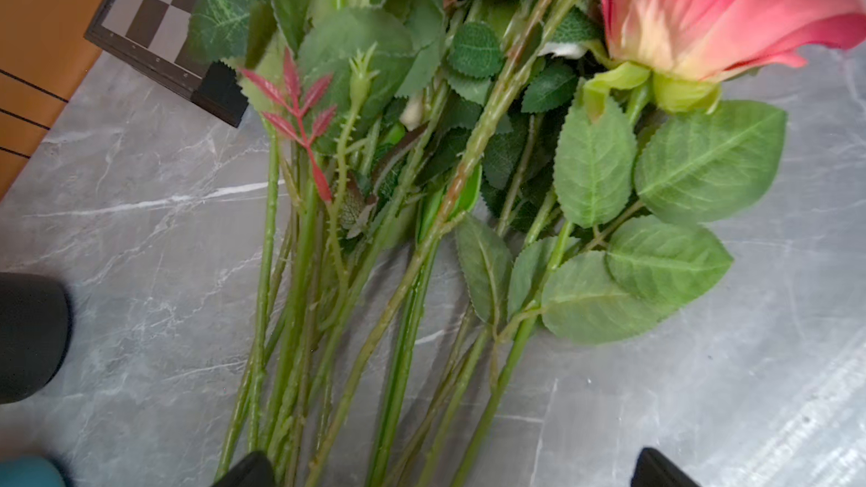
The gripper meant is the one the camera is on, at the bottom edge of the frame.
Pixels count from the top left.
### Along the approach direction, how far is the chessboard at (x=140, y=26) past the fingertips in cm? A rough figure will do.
27cm.

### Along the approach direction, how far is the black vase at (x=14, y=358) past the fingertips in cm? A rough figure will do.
15cm.

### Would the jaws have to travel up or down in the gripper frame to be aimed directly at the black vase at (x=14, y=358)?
The gripper should go down.

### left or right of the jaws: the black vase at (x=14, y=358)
Left, as far as I can tell.

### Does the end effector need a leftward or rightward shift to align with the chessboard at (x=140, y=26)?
Left, no doubt.

